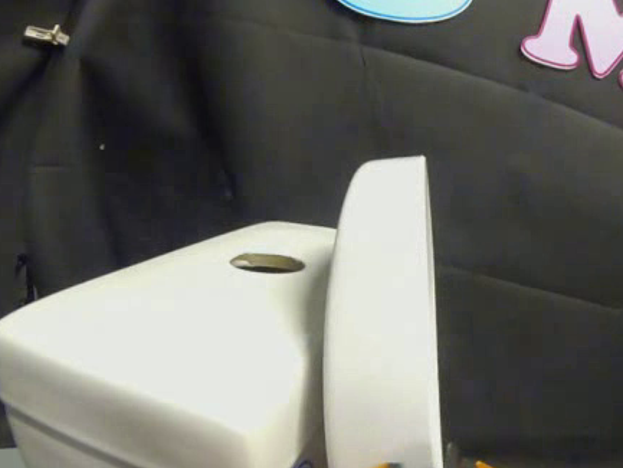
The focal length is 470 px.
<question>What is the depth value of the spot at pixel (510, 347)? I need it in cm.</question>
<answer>82.6 cm</answer>
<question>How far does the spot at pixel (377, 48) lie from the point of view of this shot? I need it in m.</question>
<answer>0.769 m</answer>
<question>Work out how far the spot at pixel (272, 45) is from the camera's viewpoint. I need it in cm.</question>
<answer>79.6 cm</answer>
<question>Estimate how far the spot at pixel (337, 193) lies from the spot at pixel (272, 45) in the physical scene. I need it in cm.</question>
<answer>33.6 cm</answer>
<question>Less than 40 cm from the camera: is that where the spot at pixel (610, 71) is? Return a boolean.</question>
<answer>false</answer>
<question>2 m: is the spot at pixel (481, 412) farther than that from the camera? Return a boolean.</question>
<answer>false</answer>
